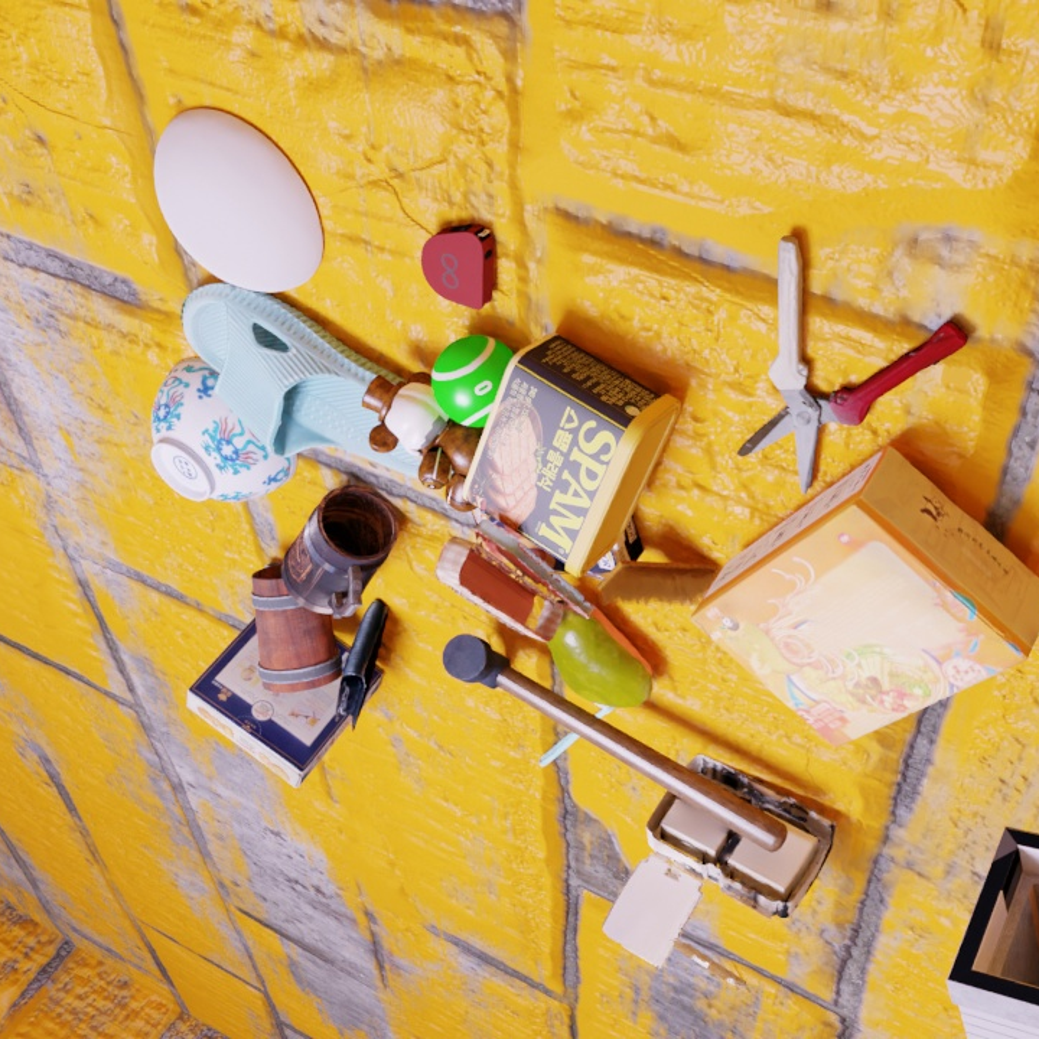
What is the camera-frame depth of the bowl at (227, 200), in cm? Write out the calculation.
Edge pixels: (170, 120), (307, 281)
Real span across the view ≈ 15.8 cm
Span in the image = √((307 - 170)² + (281 - 120)²) = 211 px
Focal length ≈ 1320 px
Distance from the camera = focal length × real span / span in the image = 1320 × 15.8 / 211 = 98.8 cm
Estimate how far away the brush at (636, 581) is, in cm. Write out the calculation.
Edge pixels: (573, 579), (712, 581)
Real span across the view ≈ 10.4 cm
Span in the image = √((712 - 573)² + (581 - 579)²) = 139 px
Distance from the camera = focal length × real span / span in the image = 1320 × 10.4 / 139 = 98.8 cm
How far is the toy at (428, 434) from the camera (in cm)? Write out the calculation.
Edge pixels: (375, 377), (472, 509)
Real span across the view ≈ 12.3 cm
Span in the image = √((472 - 375)² + (509 - 377)²) = 164 px
Distance from the camera = focal length × real span / span in the image = 1320 × 12.3 / 164 = 99.0 cm
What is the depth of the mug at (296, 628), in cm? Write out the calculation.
Edge pixels: (279, 564), (289, 692)
Real span across the view ≈ 12.7 cm
Span in the image = √((289 - 279)² + (692 - 564)²) = 128 px
Distance from the camera = focal length × real span / span in the image = 1320 × 12.7 / 128 = 131.0 cm
